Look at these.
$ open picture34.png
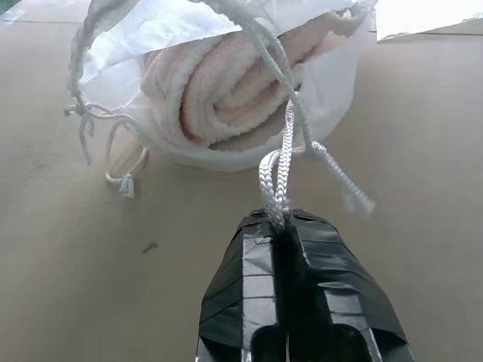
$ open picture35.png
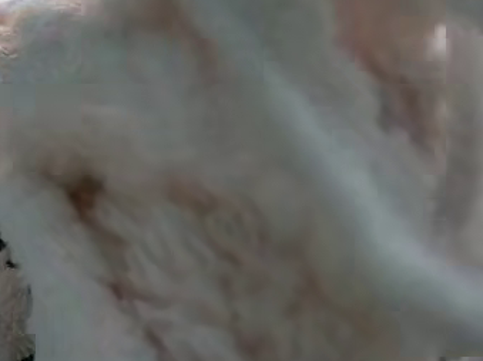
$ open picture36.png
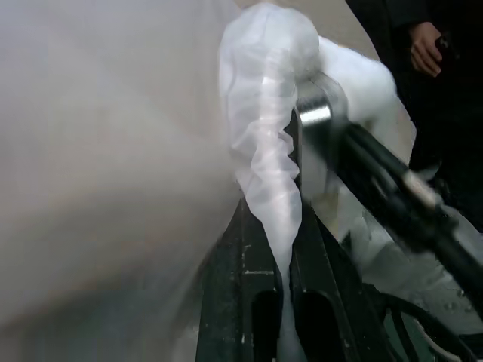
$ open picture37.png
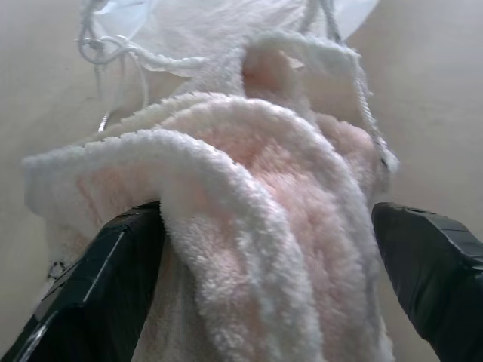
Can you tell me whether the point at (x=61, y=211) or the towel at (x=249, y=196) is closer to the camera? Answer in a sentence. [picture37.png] The towel at (x=249, y=196) is nearer the lens.
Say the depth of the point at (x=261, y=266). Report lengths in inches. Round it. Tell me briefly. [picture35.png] Looks like 3 inches.
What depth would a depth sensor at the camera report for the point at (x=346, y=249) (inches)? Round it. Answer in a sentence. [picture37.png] The camera is 3 inches from the point at (x=346, y=249).
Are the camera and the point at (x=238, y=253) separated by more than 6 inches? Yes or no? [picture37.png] No.
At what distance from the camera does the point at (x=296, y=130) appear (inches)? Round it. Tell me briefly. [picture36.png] Approximately 3 inches.
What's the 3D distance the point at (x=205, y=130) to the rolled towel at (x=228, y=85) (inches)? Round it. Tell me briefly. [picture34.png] About 1 inch, straight-line.
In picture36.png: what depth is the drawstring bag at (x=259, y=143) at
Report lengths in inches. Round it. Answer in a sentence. It's about 3 inches away.
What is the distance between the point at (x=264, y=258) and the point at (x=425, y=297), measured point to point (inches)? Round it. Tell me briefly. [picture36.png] Estimated: 8 inches.
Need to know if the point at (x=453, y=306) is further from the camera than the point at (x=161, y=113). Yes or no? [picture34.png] No.
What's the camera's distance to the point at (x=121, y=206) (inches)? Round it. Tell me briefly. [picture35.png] 3 inches from the camera.
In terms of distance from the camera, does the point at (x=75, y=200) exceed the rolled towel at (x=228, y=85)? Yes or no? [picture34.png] Yes.
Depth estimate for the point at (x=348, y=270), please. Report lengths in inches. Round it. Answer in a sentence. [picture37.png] The camera is 3 inches from the point at (x=348, y=270).
